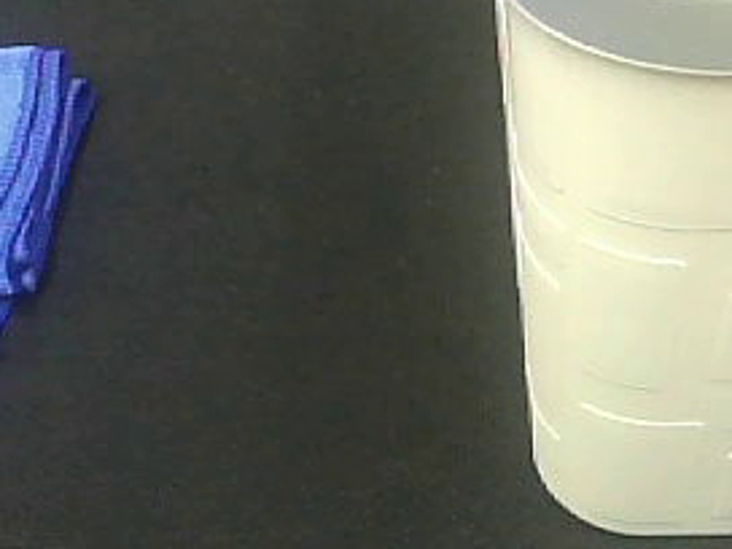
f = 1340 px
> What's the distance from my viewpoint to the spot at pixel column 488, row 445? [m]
0.461 metres
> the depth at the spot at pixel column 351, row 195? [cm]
55.6 centimetres
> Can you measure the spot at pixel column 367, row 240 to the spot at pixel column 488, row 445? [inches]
4.4 inches
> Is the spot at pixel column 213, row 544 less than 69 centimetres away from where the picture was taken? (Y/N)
Y
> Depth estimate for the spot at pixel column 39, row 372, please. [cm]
49.6 centimetres
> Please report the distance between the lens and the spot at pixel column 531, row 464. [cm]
45.3 centimetres
